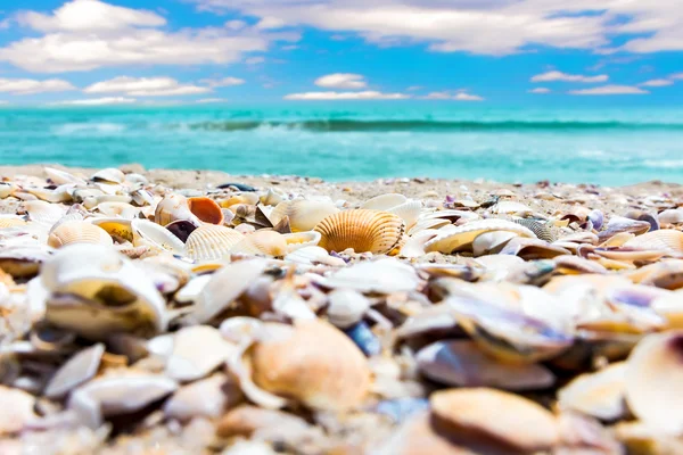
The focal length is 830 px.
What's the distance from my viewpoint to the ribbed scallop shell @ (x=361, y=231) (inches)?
The ribbed scallop shell @ (x=361, y=231) sits about 15.2 inches away.

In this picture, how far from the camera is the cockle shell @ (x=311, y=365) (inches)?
I'd say 8.3 inches.

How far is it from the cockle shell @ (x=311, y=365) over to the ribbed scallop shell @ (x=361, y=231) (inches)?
approx 7.0 inches

